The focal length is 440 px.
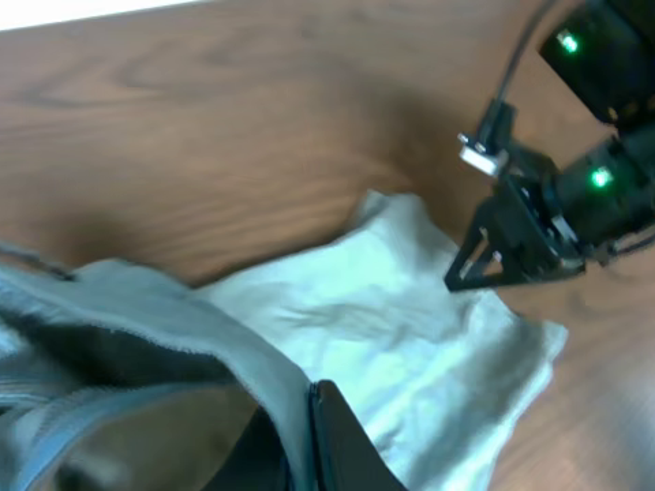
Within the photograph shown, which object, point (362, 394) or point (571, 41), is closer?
point (571, 41)

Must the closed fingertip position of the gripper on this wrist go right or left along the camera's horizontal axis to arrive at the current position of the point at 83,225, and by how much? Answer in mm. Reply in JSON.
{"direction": "left", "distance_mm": 211}

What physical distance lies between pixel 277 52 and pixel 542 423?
1.626 feet

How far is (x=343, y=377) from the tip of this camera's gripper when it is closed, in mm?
284

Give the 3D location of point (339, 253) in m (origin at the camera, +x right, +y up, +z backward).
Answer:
(0.010, -0.007, -0.424)

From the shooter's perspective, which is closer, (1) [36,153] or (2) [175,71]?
(1) [36,153]

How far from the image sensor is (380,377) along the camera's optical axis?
38.0 centimetres

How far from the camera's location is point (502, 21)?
0.711m

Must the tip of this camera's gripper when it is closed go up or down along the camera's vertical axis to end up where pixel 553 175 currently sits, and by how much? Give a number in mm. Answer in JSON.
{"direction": "up", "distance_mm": 81}

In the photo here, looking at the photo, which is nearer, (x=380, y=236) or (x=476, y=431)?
(x=476, y=431)

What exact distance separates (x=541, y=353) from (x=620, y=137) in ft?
0.751

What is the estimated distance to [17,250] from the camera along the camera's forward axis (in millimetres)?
358

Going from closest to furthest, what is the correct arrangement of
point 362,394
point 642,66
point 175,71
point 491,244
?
point 642,66 < point 491,244 < point 362,394 < point 175,71

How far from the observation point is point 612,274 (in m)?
0.522

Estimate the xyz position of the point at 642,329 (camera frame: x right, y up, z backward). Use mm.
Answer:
(342, -92, -497)

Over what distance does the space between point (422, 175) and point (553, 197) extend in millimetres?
230

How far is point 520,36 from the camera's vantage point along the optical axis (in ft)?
2.314

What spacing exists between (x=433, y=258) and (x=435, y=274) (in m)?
0.018

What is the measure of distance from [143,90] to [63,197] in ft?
0.494

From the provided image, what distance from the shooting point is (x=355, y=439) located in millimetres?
69

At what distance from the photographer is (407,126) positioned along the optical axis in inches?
21.49

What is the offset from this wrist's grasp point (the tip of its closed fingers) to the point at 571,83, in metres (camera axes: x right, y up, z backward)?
(0.152, 0.131, -0.178)

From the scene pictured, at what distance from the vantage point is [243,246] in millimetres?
416

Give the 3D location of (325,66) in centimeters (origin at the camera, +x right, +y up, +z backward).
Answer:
(-0.3, 22.5, -55.7)

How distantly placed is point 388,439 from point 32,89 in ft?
1.563

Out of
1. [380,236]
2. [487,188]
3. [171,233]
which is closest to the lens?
[171,233]

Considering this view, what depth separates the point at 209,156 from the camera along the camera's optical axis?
0.451 meters
